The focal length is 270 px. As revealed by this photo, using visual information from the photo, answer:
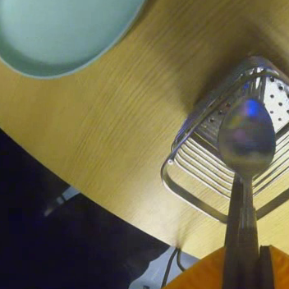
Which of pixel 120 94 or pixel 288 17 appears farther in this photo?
pixel 120 94

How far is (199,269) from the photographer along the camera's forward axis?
0.11 m

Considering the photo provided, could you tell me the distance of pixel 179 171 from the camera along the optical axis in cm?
27.9

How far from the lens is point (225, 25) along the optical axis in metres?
0.20

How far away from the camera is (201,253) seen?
1.070 ft

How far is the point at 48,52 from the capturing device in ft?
0.87

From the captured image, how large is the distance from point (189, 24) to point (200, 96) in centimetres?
7.6

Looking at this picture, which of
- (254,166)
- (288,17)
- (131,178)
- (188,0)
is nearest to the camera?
(254,166)

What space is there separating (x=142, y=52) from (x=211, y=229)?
0.23 m

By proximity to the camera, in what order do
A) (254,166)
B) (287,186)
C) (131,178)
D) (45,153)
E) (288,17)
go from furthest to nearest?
(45,153) > (131,178) > (287,186) > (288,17) > (254,166)

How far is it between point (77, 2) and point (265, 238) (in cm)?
37.2

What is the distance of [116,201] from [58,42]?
0.716 feet

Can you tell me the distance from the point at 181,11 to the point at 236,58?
70 mm

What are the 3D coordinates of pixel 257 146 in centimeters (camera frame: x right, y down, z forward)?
(6.6, 0.1, 14.8)

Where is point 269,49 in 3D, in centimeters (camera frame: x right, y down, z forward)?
(9.8, -9.4, 19.6)

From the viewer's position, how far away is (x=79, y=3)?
23.0 centimetres

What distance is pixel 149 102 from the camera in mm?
256

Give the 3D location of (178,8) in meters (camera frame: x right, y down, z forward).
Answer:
(0.018, -0.133, 0.206)

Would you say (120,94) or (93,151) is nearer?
(120,94)

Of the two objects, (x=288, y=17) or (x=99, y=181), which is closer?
(x=288, y=17)

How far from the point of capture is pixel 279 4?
174 millimetres

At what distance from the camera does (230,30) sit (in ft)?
0.66

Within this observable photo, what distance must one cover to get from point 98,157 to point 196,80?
15.0cm
